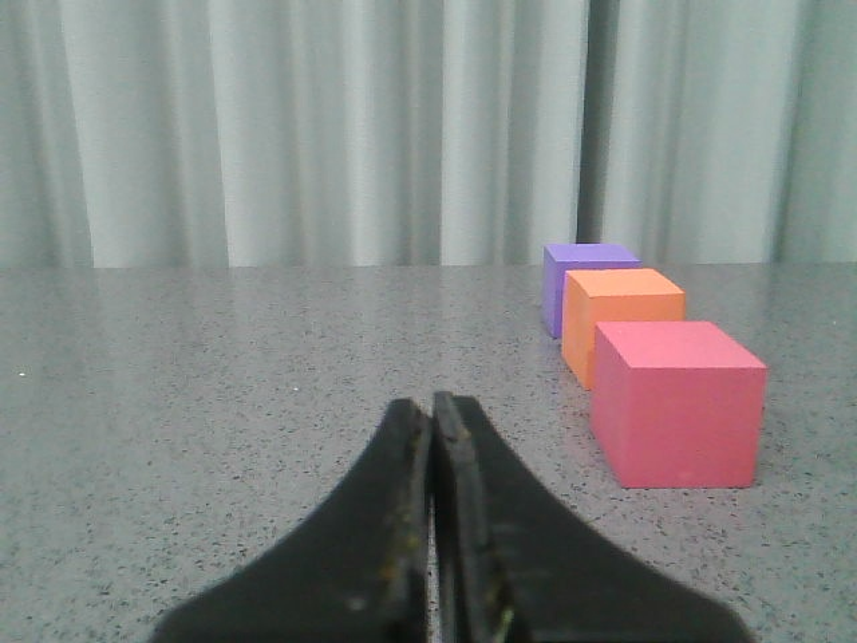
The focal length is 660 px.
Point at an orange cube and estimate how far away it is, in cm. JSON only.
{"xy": [638, 294], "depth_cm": 39.2}
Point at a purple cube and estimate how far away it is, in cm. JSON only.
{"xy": [564, 257], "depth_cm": 48.7}
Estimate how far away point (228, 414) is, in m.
0.378
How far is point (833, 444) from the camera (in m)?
0.346
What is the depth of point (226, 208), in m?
0.677
